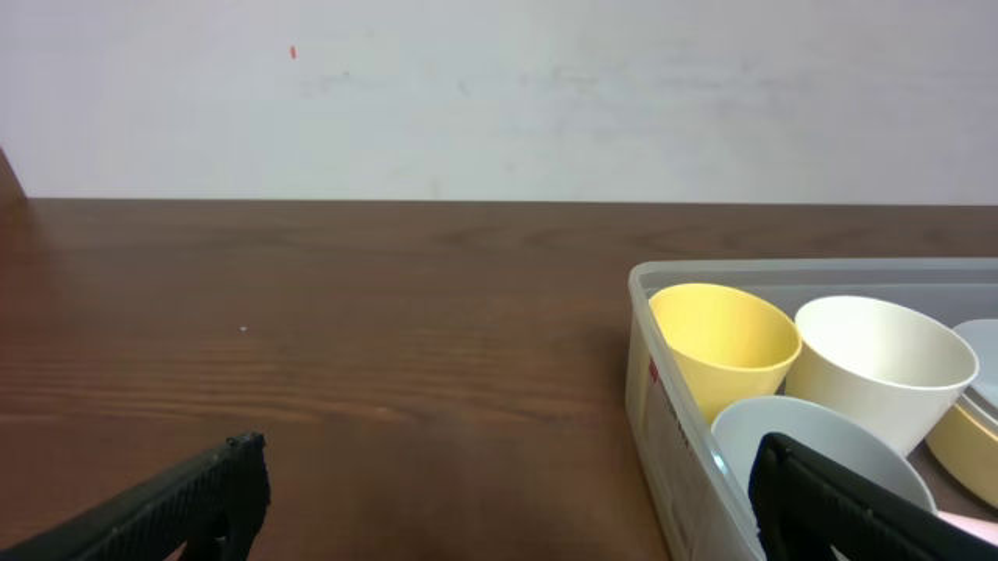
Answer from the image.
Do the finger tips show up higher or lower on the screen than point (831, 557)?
Higher.
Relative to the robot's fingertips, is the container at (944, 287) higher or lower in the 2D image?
Higher.
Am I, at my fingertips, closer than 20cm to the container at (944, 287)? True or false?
False.
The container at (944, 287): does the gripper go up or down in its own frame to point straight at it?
Down.
